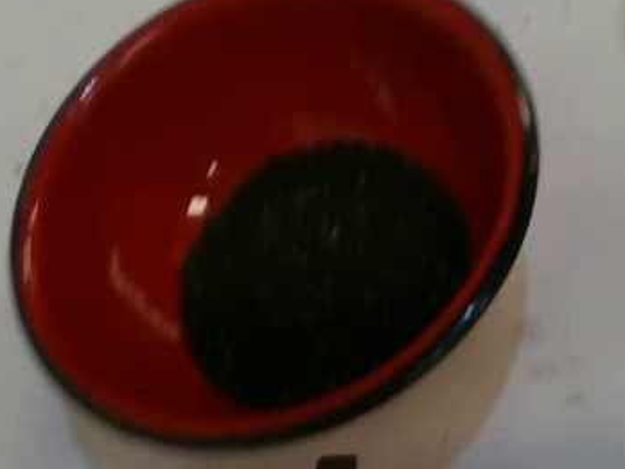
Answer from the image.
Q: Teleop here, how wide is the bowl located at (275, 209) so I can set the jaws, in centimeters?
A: The real-world width of the bowl located at (275, 209) is close to 15.7 centimeters.
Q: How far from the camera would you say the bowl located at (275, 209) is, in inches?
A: The camera sees the bowl located at (275, 209) at a depth of 14.2 inches.
